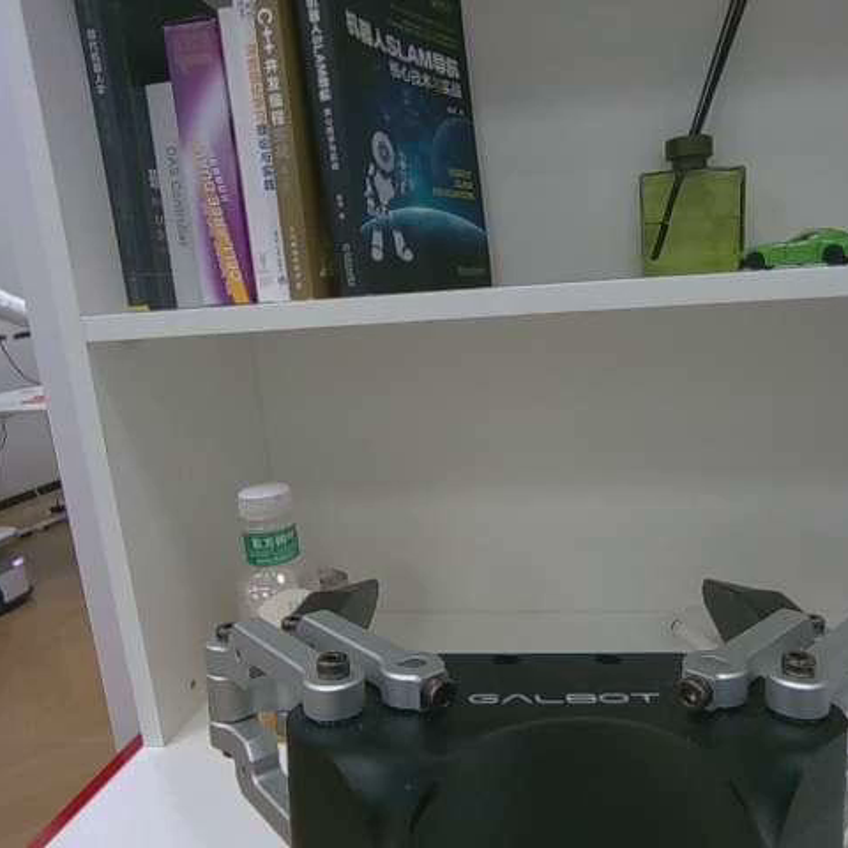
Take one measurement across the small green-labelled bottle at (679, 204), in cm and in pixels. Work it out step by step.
Real size ≈ 9.0 cm
Opposite edges: (640, 204), (744, 204)
Apparent size = 744 - 640 = 104 px
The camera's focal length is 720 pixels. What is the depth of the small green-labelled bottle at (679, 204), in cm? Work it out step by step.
Depth = focal length · real size / apparent size = 720 · 9.0 / 104 = 62.3 cm
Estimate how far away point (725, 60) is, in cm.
60.4
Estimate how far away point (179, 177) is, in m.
0.536
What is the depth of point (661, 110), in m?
0.636
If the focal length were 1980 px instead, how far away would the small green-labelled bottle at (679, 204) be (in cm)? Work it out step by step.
Depth = focal length · real size / apparent size = 1980 · 9.0 / 104 = 171.3 cm
